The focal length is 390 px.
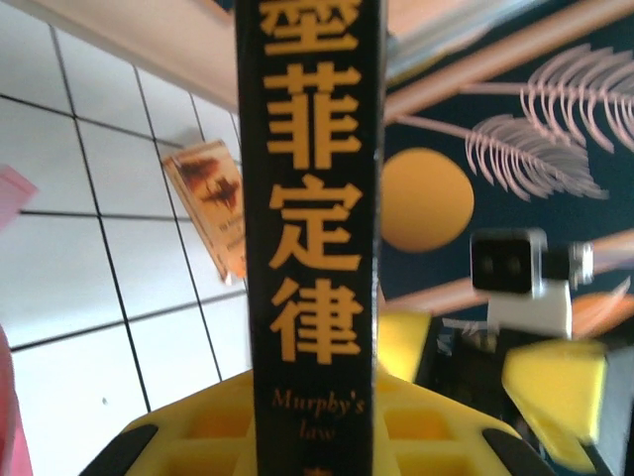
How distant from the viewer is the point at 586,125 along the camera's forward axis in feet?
1.954

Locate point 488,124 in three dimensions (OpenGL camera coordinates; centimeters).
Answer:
(29.1, 19.4, -65.3)

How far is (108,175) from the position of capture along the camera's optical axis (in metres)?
0.383

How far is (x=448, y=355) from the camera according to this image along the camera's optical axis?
10.58 inches

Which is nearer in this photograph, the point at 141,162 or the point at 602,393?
the point at 602,393

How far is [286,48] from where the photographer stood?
0.046 m

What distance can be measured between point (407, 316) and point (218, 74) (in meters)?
0.503

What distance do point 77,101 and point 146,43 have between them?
0.509 ft

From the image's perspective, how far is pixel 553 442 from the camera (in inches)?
6.61

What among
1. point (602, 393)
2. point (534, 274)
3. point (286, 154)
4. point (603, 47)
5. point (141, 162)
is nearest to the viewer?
point (286, 154)

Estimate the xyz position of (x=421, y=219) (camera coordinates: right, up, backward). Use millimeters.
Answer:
(189, 37, -695)

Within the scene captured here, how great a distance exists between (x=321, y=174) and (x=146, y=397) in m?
0.359

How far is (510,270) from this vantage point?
9.86 inches

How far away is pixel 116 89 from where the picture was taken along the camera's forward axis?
1.417ft

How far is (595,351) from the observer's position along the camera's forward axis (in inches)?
6.69

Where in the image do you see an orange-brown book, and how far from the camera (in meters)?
(210, 206), 0.483 meters

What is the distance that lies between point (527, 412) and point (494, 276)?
110mm

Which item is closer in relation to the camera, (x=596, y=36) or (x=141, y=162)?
(x=141, y=162)
